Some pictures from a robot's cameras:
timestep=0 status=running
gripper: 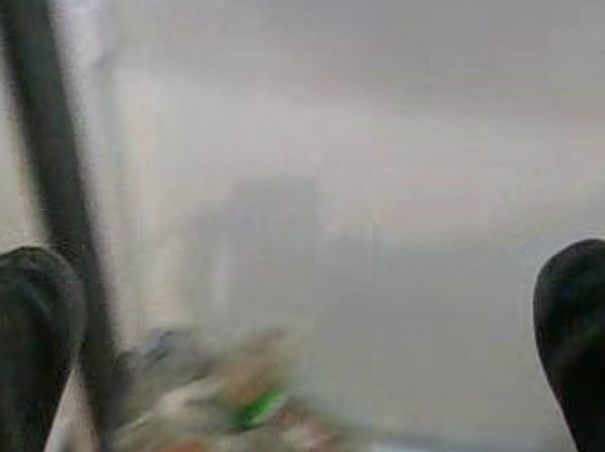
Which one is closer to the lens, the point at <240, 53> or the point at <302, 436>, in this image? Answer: The point at <240, 53>.
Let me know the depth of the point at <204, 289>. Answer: 48.4 cm.
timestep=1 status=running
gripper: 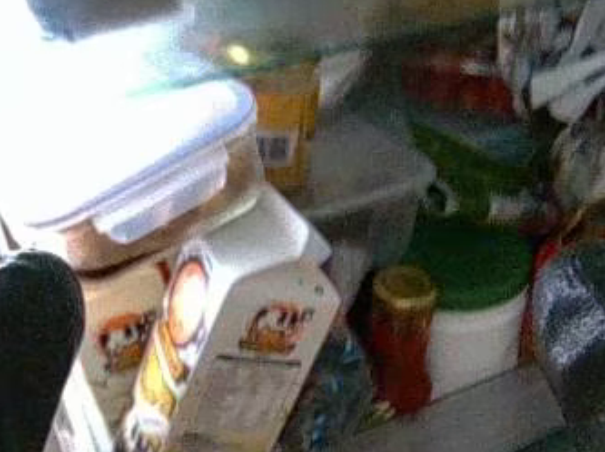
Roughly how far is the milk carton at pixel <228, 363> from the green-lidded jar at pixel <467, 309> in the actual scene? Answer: 17.6 cm.
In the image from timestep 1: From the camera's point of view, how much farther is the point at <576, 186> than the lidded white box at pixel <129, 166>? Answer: 17.7 cm.
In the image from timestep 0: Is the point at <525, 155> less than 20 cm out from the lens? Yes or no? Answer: No.
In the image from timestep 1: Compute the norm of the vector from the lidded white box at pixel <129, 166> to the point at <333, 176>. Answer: 16.0 cm.
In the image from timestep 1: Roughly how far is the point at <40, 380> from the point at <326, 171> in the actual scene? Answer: 40.5 cm.
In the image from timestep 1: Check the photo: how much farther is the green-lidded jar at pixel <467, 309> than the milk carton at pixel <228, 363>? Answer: 8.7 cm.
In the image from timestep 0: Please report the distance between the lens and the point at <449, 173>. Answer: 40.4 cm.
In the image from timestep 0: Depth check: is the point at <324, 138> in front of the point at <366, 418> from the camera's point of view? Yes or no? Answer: Yes.
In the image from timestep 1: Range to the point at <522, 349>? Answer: 53.5 cm.
